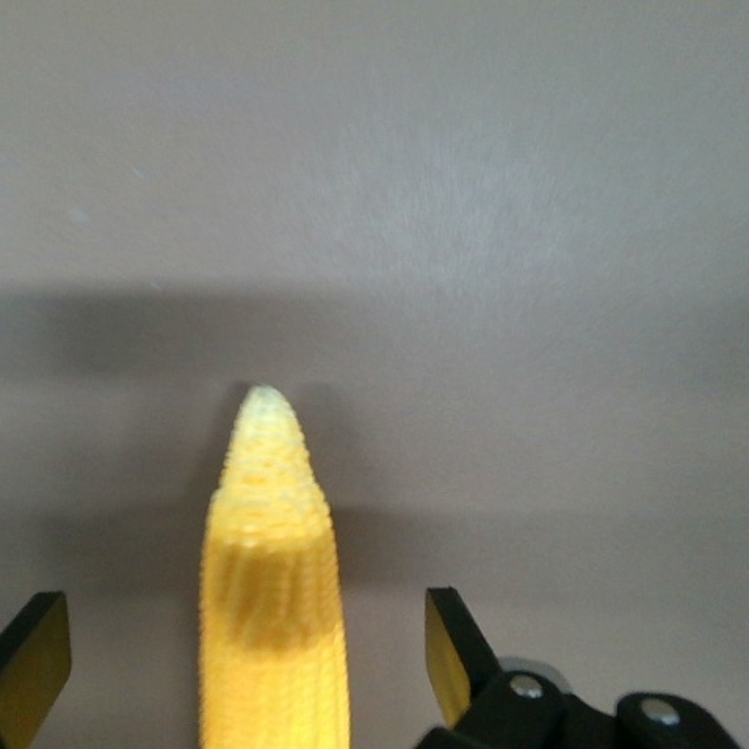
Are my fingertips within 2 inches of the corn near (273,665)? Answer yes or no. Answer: yes
